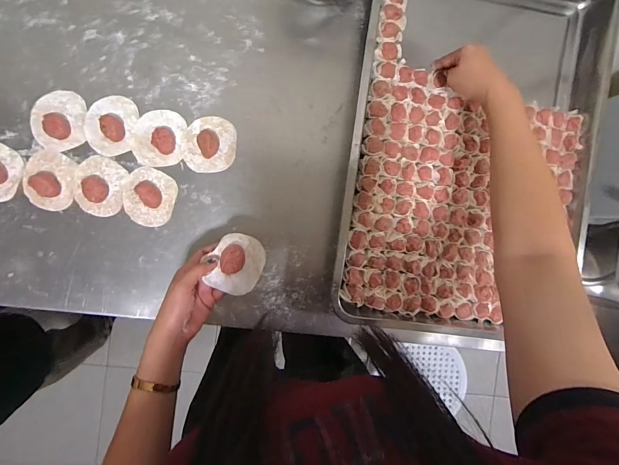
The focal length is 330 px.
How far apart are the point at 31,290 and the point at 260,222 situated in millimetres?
359

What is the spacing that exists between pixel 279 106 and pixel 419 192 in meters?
0.260

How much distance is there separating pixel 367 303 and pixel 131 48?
527 millimetres

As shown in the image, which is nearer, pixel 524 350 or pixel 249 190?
pixel 524 350

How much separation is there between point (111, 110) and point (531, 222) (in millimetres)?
576

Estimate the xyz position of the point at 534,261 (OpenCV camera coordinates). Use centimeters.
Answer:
(22.1, 2.9, 32.9)

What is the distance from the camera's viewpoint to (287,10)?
1.727ft

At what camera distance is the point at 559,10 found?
1.884 ft

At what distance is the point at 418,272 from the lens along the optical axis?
527mm

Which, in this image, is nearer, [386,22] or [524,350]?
[524,350]

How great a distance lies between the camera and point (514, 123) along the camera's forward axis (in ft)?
1.283

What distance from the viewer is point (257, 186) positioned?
1.748 ft

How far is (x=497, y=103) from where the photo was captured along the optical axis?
0.405 metres

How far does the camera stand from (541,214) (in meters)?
0.346

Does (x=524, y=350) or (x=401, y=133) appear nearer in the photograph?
(x=524, y=350)

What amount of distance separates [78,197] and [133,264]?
0.419ft

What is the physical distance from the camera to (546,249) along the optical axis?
1.078ft

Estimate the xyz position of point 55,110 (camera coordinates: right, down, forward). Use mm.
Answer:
(-374, -179, 493)

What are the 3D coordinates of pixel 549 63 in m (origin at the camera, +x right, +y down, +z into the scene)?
(0.409, -0.288, 0.572)

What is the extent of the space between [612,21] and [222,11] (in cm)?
61.2

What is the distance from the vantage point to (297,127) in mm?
531
